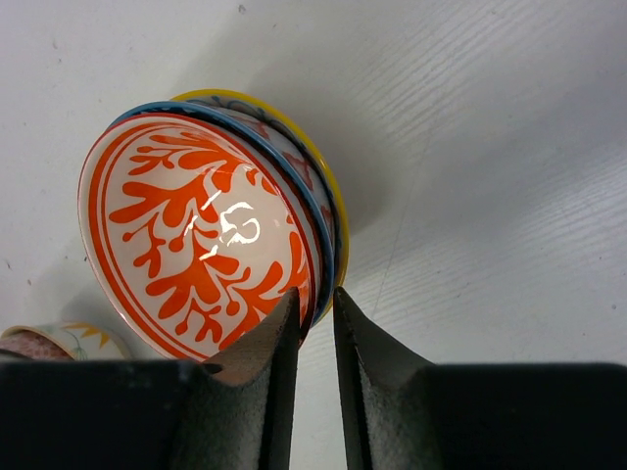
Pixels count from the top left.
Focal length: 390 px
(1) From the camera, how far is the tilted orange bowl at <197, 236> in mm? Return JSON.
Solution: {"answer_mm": 198}
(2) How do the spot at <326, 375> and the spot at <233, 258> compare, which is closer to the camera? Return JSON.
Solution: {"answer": "spot at <233, 258>"}
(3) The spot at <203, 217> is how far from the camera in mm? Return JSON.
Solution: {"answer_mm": 194}
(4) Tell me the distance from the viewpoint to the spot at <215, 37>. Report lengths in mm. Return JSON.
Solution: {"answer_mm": 203}
